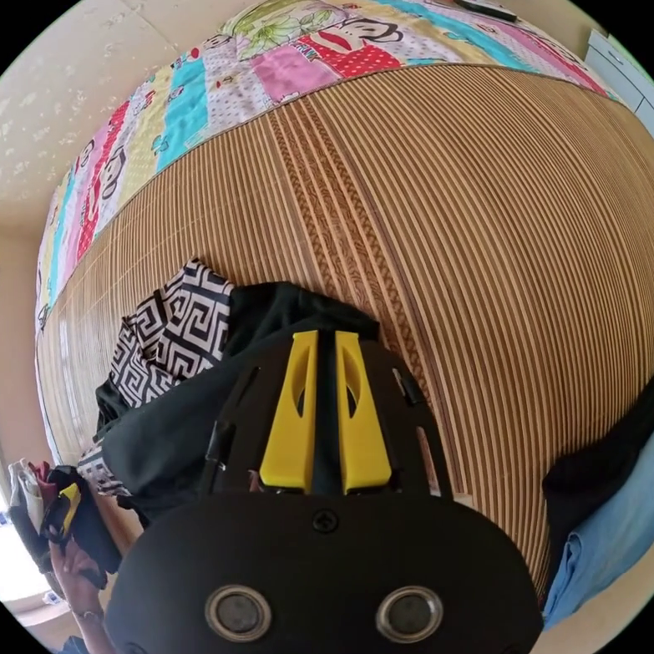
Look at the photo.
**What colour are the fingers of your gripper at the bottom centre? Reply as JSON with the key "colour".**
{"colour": "yellow"}

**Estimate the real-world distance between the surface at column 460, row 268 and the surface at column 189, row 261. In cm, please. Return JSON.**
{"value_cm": 27.5}

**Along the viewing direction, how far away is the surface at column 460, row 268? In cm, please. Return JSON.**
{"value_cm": 17.8}

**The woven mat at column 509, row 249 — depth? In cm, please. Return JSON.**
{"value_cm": 16.6}

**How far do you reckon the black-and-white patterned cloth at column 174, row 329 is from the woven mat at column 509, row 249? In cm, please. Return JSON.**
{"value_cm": 34.5}

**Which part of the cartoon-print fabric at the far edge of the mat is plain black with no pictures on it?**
None of it looks plain black; the fabric is a colourful patchwork with cartoon faces.

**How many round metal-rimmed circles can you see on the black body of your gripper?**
Two circles

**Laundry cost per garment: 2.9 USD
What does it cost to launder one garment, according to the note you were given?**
It costs 2.9 USD to launder one garment.

